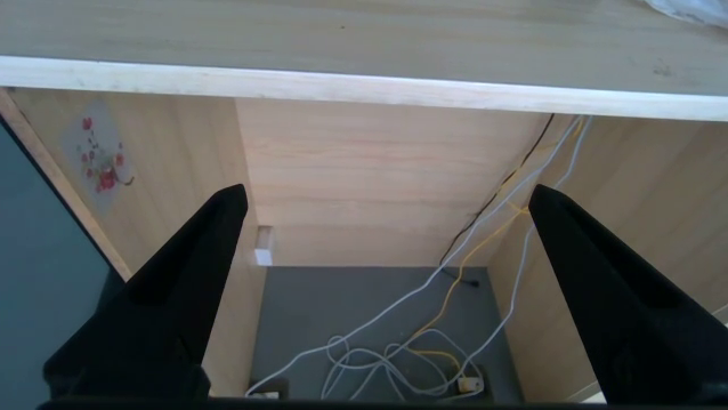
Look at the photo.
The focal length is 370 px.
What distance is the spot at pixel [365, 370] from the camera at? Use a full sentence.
The spot at pixel [365, 370] is at a depth of 102.8 cm.

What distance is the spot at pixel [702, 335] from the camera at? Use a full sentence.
The spot at pixel [702, 335] is at a depth of 7.5 cm.

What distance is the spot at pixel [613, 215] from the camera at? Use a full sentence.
The spot at pixel [613, 215] is at a depth of 73.7 cm.

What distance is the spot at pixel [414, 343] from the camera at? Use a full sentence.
The spot at pixel [414, 343] is at a depth of 108.3 cm.

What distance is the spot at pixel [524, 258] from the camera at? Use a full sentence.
The spot at pixel [524, 258] is at a depth of 103.8 cm.

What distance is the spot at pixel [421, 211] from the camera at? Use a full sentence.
The spot at pixel [421, 211] is at a depth of 105.1 cm.

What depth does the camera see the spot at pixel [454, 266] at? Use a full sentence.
Looking through the camera, the spot at pixel [454, 266] is about 123.8 cm away.

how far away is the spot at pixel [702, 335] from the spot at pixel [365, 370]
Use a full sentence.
A straight line from the spot at pixel [365, 370] to the spot at pixel [702, 335] would be 105.0 cm long.

